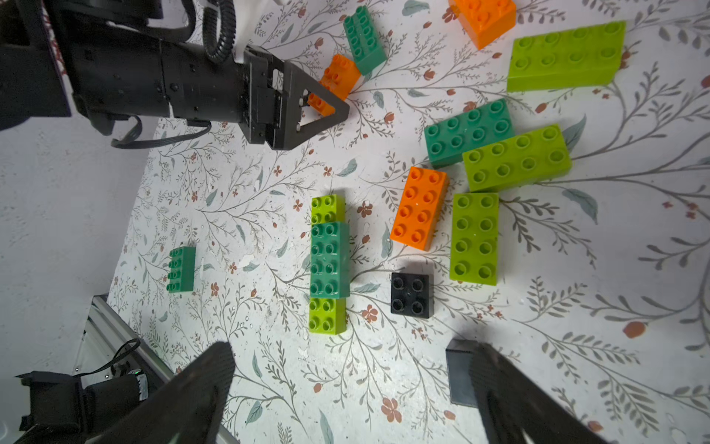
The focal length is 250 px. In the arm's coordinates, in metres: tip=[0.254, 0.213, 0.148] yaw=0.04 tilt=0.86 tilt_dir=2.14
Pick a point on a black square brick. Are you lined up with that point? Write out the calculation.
Black square brick: at (410, 302)
Spot straight below the gripper: (436, 320)
Gap right in the picture: about -0.014 m
Gap up in the picture: about 0.014 m
Picture right, in the arm's axes = (cos(yaw), sin(yaw)) = (cos(0.04), sin(0.04)) = (0.999, 0.040)
Picture up, in the arm's axes = (-sin(yaw), cos(yaw)) = (-0.040, 0.999)
Move = gap right * picture right + gap up * picture up = -0.014 * (0.999, 0.040) + 0.014 * (-0.040, 0.999) = (-0.015, 0.013) m
New position = tip + move = (0.254, 0.213) + (-0.015, 0.013) = (0.239, 0.226) m
Length of the move = sqrt((-0.015)^2 + 0.013^2) = 0.01985 m
Lined up (within 0.02 m)? 0.01985 < 0.02, so yes
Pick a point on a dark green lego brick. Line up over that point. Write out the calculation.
Dark green lego brick: at (472, 130)
Spot straight below the gripper: (436, 320)
Gap right in the picture: about 0.045 m
Gap up in the picture: about 0.140 m
Picture right, in the arm's axes = (cos(yaw), sin(yaw)) = (cos(0.04), sin(0.04)) = (0.999, 0.040)
Picture up, in the arm's axes = (-sin(yaw), cos(yaw)) = (-0.040, 0.999)
Move = gap right * picture right + gap up * picture up = 0.045 * (0.999, 0.040) + 0.140 * (-0.040, 0.999) = (0.039, 0.142) m
New position = tip + move = (0.254, 0.213) + (0.039, 0.142) = (0.293, 0.355) m
Length of the move = sqrt(0.039^2 + 0.142^2) = 0.147 m
Lined up before moving (within 0.02 m)? 0.147 >= 0.02, so no
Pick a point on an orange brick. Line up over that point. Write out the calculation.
Orange brick: at (427, 182)
Spot straight below the gripper: (436, 320)
Gap right in the picture: about 0.006 m, after correcting for the viewing angle (in raw pixels, the point is left of the landing spot)
Gap up in the picture: about 0.106 m
Picture right, in the arm's axes = (cos(yaw), sin(yaw)) = (cos(0.04), sin(0.04)) = (0.999, 0.040)
Picture up, in the arm's axes = (-sin(yaw), cos(yaw)) = (-0.040, 0.999)
Move = gap right * picture right + gap up * picture up = 0.006 * (0.999, 0.040) + 0.106 * (-0.040, 0.999) = (0.002, 0.106) m
New position = tip + move = (0.254, 0.213) + (0.002, 0.106) = (0.256, 0.319) m
Length of the move = sqrt(0.002^2 + 0.106^2) = 0.106 m
Lined up before moving (within 0.02 m)? 0.106 >= 0.02, so no
